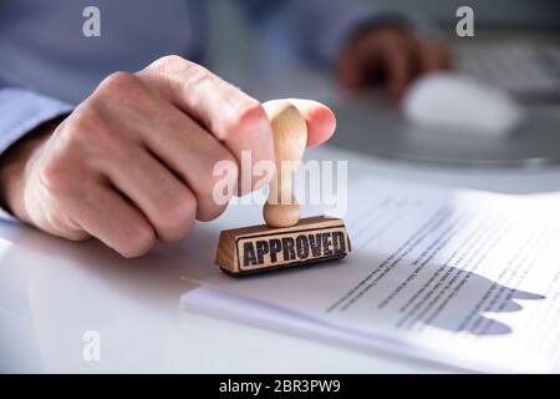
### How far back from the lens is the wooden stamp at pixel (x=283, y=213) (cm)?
57.6 centimeters

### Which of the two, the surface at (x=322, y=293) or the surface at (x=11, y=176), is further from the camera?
the surface at (x=11, y=176)

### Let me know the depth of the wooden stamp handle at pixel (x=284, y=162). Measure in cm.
56.5 centimeters

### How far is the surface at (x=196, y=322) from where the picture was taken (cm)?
53.1 centimeters

